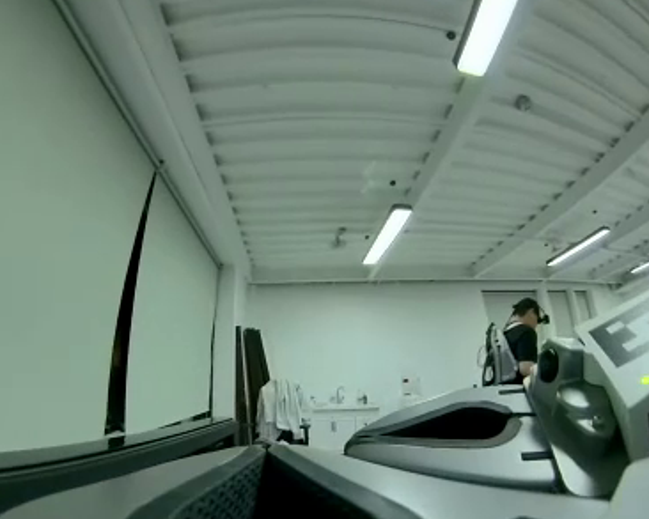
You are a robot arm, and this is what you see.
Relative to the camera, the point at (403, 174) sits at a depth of 8.6 feet.
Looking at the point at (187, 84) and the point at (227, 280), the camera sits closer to the point at (187, 84).
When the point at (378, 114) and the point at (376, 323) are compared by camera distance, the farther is the point at (376, 323).
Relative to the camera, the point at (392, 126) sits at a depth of 6.9 feet.
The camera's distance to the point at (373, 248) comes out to 10.2 feet.
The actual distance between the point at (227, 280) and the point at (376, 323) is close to 7.6 feet.
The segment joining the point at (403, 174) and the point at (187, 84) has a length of 6.4 feet.
